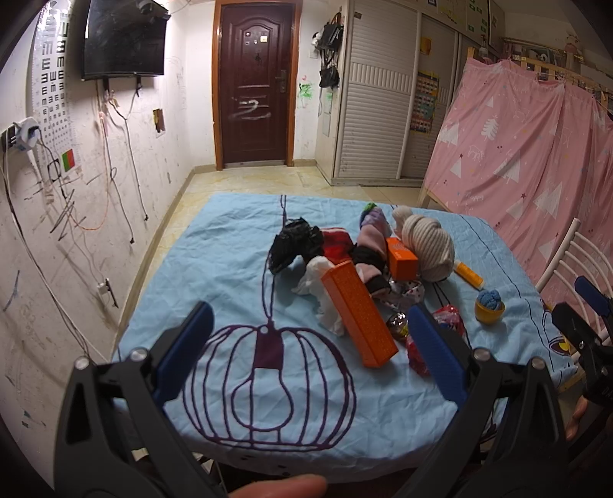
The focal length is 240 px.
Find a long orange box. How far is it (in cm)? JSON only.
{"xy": [349, 296], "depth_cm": 18.3}
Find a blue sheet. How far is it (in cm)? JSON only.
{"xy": [290, 403], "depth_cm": 15.1}
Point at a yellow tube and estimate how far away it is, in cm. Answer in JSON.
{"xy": [460, 268], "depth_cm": 28.2}
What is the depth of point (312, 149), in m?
2.631
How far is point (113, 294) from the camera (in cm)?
79.6
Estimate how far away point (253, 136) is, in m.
2.407
